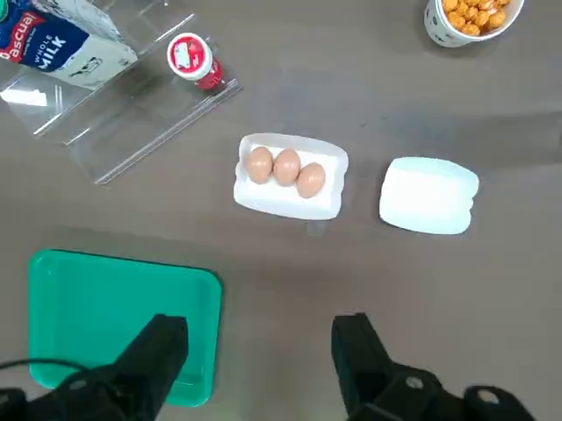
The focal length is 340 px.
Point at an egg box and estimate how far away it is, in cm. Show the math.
Position in the image: (270, 197)
Edges: (236, 167), (344, 185)
Size in pixels = sqrt((344 - 236)^2 + (185 - 167)^2) = 109 px
True size ≈ 17.7 cm
Depth = focal length * true size / size in pixels = 340 * 17.7 / 109 = 55.2 cm
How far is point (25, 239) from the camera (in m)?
0.599
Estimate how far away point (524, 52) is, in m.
0.526
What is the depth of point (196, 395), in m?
0.620
